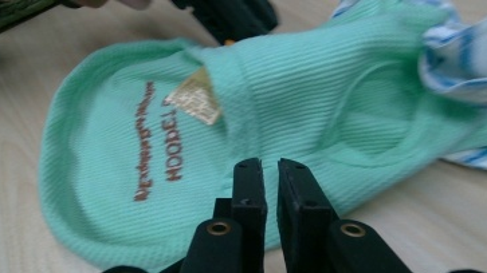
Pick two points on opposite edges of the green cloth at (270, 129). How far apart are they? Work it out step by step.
True span ≈ 17.6 cm
Opposite edges: (40, 179), (433, 95)
Span in the image = √((433 - 40)² + (179 - 95)²) = 402 px
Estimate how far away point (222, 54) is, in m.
0.121
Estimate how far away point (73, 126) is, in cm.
16.8
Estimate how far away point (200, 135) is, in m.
0.135
